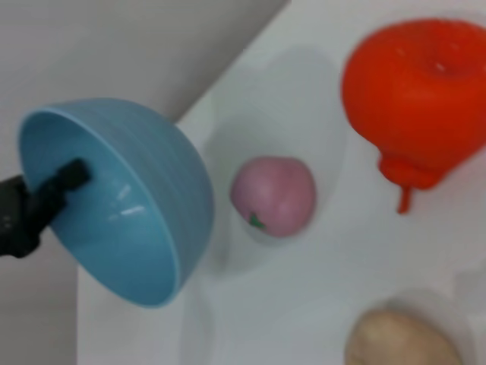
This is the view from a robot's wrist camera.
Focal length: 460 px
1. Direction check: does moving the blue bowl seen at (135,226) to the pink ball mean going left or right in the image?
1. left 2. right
2
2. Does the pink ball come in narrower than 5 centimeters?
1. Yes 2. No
2
